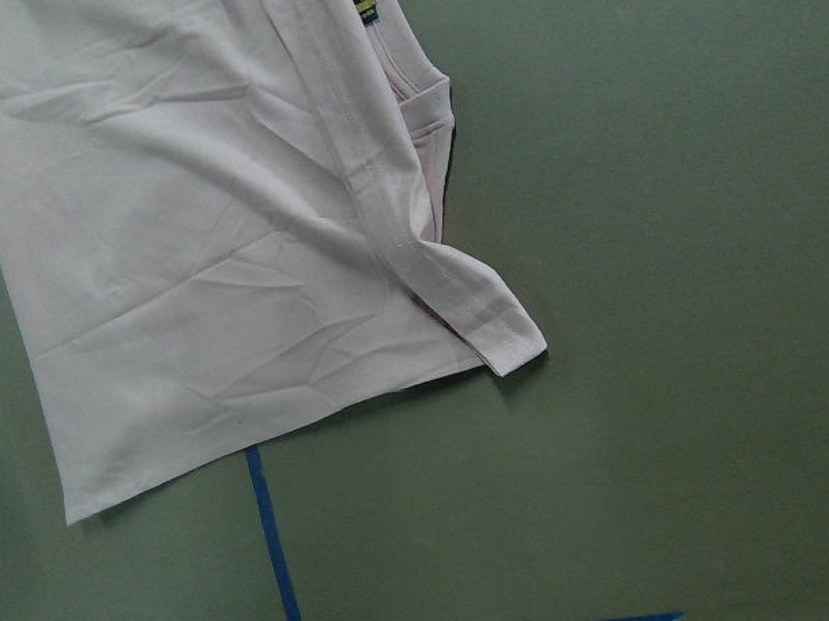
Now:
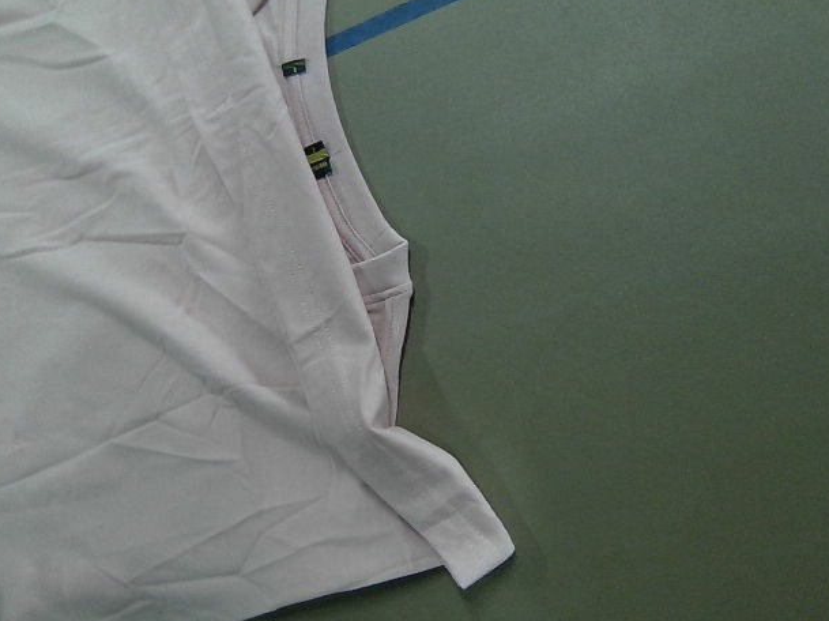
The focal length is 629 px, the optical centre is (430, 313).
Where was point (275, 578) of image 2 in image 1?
[339, 384]
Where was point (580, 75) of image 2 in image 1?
out of view
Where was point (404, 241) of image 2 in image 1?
[446, 77]
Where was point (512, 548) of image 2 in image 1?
[545, 344]
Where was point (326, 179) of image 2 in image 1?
[373, 25]
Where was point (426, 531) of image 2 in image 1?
[469, 335]
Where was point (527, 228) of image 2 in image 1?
[560, 56]
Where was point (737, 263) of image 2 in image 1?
[755, 74]
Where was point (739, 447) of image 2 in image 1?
[753, 243]
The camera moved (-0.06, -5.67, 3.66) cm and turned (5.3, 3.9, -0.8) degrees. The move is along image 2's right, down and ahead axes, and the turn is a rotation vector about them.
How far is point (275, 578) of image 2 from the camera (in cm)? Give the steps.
In image 1: (339, 384)
Lens distortion: small
Corrected for the turn = (339, 384) rotated by (-5.3, -3.9, 0.8) degrees = (292, 443)
Shift in y = 443 - 578 = -135 px
Pixels from centre = 443 - 313 = 130 px
Depth = (focal length · move down - pixels from centre · move ahead) / shift = (629 · (-5.67) - 130 · 3.66) / (-135) = (-3566.43 - 475.8) / (-135) = -4042.23 / (-135) = 29.9 cm
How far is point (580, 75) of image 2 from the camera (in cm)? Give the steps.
In image 1: out of view, so can't triangulate
Estimated depth ≈ 28.0 cm
